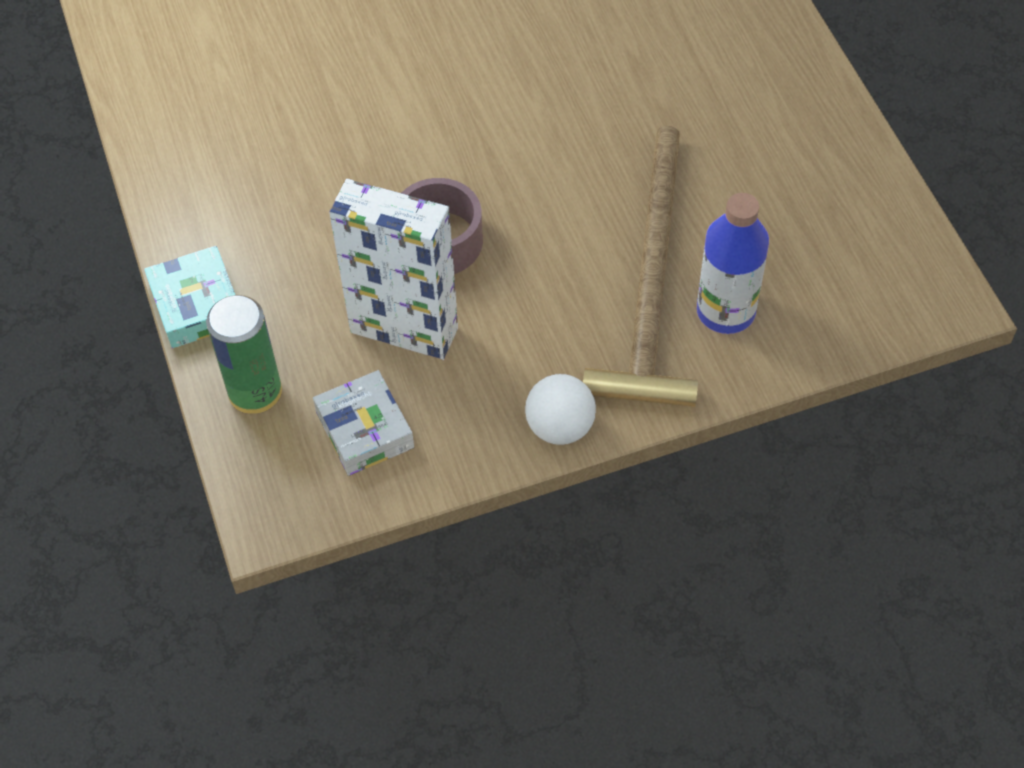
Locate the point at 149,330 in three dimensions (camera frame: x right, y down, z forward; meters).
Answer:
(-0.575, -0.085, 2.672)

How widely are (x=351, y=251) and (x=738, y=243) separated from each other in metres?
0.36

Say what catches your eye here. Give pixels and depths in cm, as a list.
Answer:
- ball (560, 409): 156.9 cm
- box (188, 293): 168.6 cm

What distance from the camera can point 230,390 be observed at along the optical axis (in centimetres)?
161.4

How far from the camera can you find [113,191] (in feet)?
9.26

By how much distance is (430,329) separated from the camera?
1634mm

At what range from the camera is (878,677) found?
2.34m

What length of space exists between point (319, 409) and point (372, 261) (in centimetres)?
15.4

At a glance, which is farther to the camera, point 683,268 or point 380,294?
point 683,268

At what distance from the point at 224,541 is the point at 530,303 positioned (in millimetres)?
391

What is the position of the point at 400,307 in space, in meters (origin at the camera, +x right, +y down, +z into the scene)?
(-0.107, -0.073, 1.620)

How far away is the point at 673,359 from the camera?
167.0cm

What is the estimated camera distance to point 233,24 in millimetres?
1921

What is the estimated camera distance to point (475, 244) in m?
1.72

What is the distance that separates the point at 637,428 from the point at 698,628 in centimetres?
82.8

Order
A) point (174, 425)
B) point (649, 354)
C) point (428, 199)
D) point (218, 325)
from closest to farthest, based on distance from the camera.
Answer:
point (218, 325) → point (649, 354) → point (428, 199) → point (174, 425)

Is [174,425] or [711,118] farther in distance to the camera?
[174,425]

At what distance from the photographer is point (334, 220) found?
1.53m
